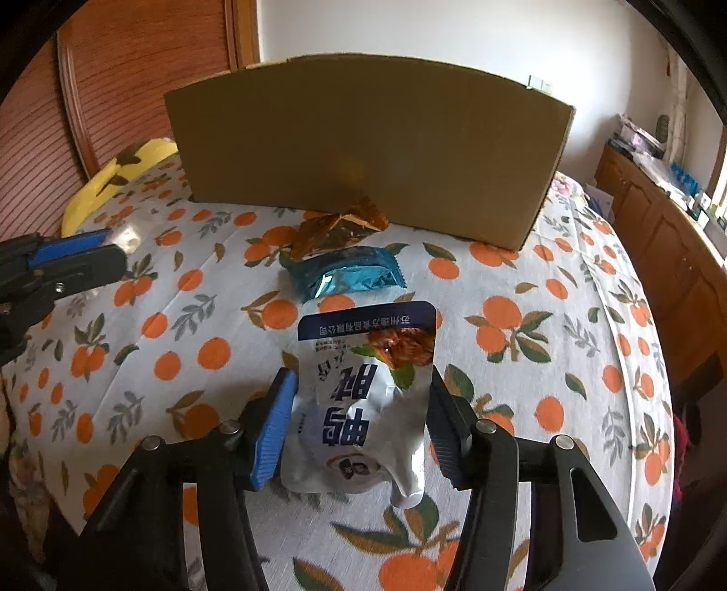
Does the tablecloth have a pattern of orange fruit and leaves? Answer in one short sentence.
Yes, it is printed with orange fruit and leaves.
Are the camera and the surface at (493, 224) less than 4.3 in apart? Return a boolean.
False
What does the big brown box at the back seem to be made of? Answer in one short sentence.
It seems to be made of cardboard.
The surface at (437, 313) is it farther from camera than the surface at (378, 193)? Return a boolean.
False
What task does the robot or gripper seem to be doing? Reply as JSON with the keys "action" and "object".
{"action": "picking up or putting down", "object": "shiny silver packet with a dark blue top edge"}
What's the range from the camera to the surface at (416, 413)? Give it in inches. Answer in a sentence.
The distance from the camera to the surface at (416, 413) is 3.8 in.
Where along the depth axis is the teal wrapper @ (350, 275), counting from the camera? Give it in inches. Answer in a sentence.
The camera is separated from the teal wrapper @ (350, 275) by 6.2 in.
